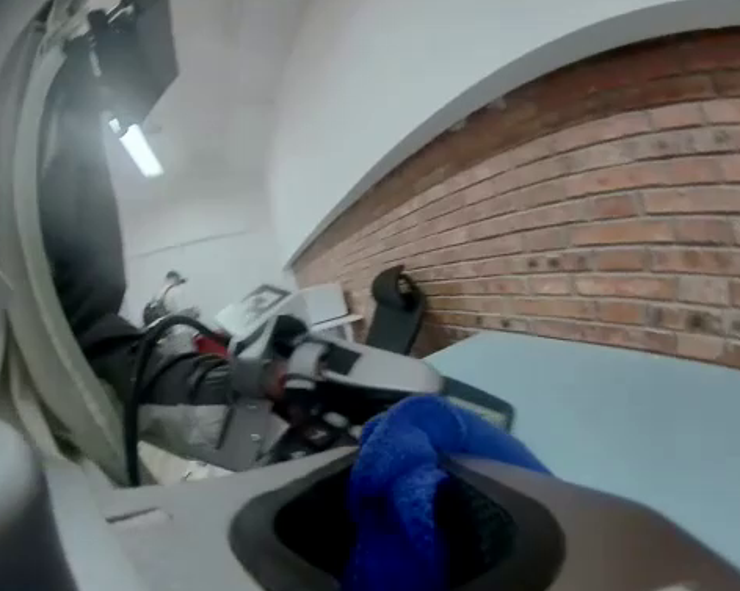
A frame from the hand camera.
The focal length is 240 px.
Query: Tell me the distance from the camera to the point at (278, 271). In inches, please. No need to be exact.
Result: 138 inches
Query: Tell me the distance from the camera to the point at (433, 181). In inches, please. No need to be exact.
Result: 33 inches
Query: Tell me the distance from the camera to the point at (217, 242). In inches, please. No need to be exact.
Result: 126 inches
